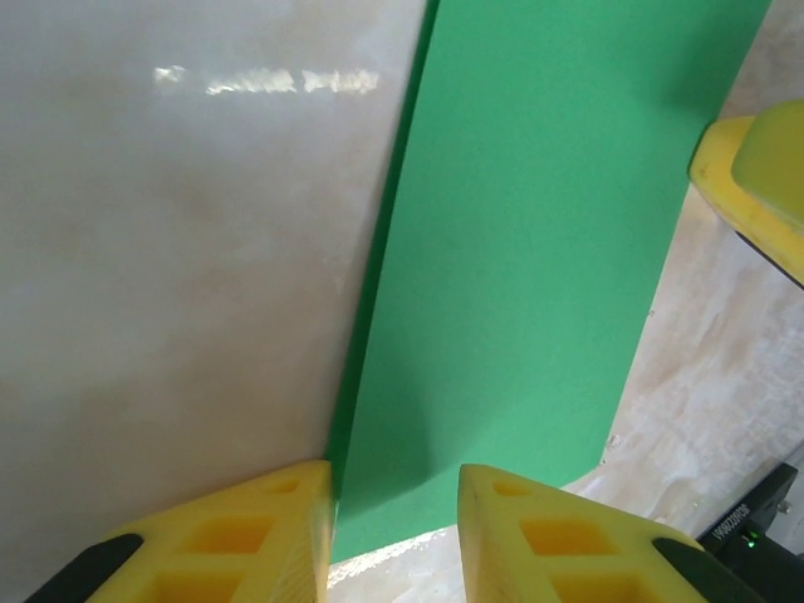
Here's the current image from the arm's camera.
Identify whether the end effector should move up or down in the wrist image to point at the thin bright green paper sheet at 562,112.
Answer:
up
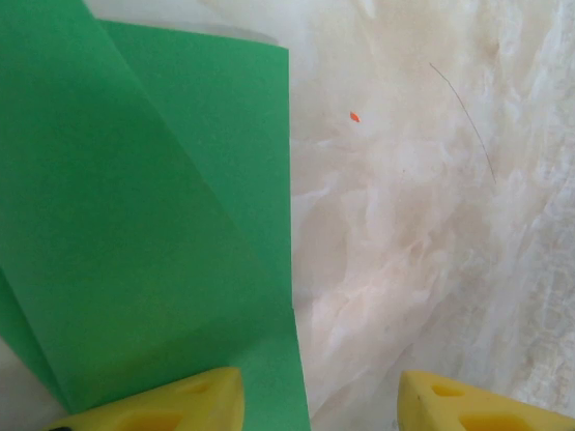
Identify whether the end effector should move up or down in the wrist image to point at the green paper at 143,290.
Answer:
up
